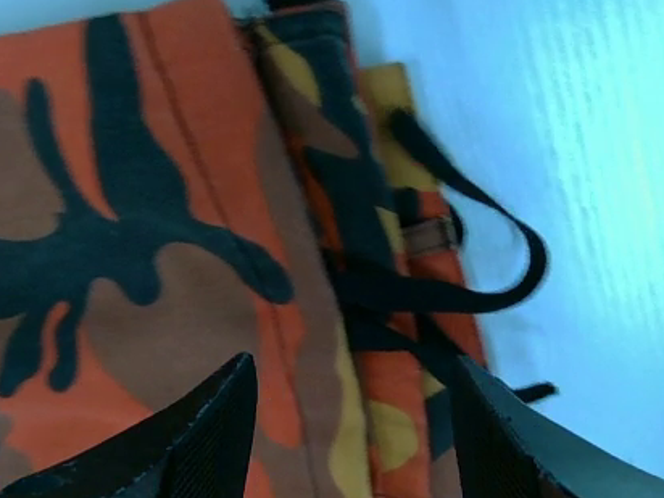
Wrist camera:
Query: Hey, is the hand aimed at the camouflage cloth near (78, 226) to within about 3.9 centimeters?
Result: no
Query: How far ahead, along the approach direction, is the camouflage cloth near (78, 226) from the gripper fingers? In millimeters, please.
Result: 58 millimeters
